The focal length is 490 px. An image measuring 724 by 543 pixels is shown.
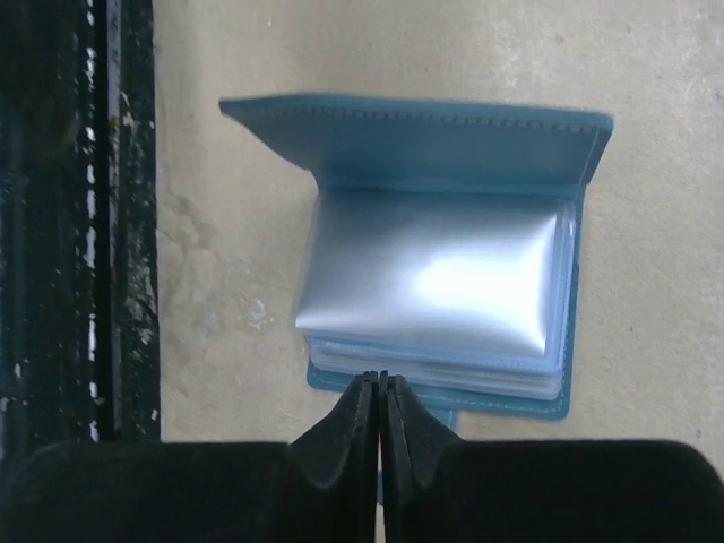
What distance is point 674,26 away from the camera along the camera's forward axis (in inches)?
6.75

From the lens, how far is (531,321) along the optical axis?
0.548 feet

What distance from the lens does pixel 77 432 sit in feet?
0.81

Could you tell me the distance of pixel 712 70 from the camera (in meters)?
0.17

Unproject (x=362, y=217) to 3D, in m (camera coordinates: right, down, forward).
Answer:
(0.000, -0.021, 0.192)

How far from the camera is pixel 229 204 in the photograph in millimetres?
228

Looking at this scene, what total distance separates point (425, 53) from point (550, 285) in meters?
0.11

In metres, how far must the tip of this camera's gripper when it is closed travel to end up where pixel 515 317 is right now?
0.06

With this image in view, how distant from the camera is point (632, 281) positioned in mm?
173

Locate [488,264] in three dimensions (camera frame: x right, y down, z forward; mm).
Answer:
(46, -3, 176)

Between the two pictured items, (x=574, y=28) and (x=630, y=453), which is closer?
(x=630, y=453)

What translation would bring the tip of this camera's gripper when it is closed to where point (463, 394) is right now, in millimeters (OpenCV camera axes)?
(34, 9, 40)

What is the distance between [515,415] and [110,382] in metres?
0.20

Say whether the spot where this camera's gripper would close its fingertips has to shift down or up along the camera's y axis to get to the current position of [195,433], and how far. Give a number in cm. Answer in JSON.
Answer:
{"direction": "down", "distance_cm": 3.8}

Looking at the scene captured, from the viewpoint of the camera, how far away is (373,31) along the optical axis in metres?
0.21

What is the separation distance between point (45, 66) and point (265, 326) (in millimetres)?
181

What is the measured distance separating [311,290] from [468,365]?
0.216ft

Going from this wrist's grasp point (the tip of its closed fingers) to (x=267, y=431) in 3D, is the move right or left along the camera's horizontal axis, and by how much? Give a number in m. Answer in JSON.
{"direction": "left", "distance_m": 0.047}

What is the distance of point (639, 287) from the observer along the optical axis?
0.566ft

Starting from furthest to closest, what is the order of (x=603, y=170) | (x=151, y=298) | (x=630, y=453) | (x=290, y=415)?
(x=151, y=298)
(x=290, y=415)
(x=603, y=170)
(x=630, y=453)

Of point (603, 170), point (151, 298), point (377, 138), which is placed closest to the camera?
point (377, 138)

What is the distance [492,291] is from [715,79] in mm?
109

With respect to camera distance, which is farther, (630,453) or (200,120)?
(200,120)

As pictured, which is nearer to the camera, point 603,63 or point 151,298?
point 603,63

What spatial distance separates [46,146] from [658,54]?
0.28 metres

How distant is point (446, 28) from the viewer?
0.20 meters

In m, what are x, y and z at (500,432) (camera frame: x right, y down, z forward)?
(0.054, 0.063, 0.187)
